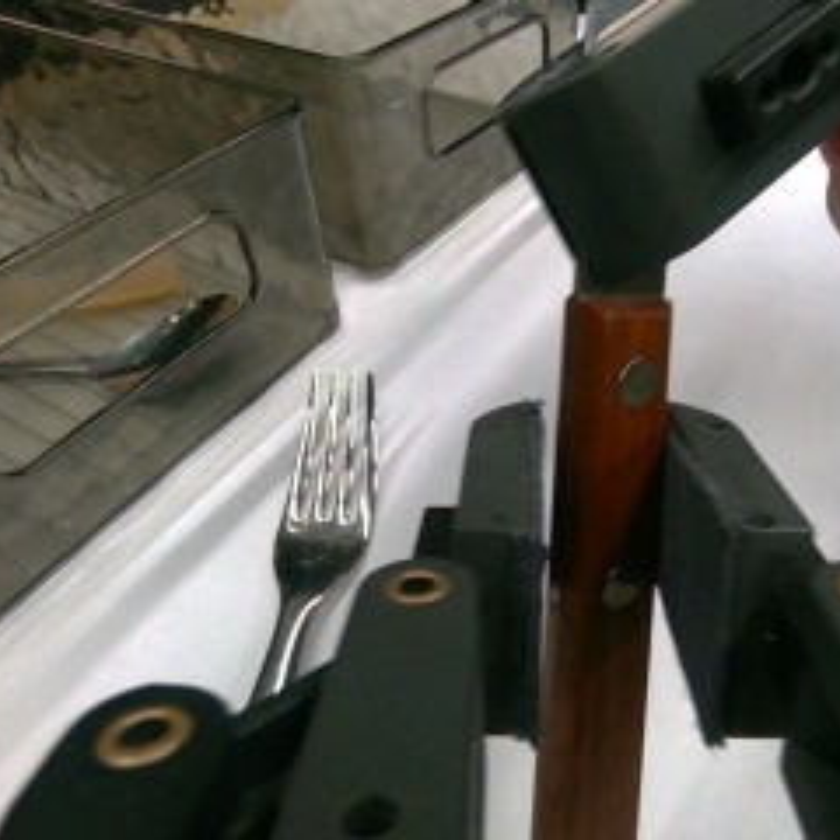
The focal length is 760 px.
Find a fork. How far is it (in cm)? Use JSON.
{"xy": [320, 526], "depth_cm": 20.2}
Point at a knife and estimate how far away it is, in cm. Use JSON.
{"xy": [596, 526], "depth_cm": 9.0}
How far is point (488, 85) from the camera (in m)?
0.289
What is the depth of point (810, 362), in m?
0.254
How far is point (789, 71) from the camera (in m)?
0.091
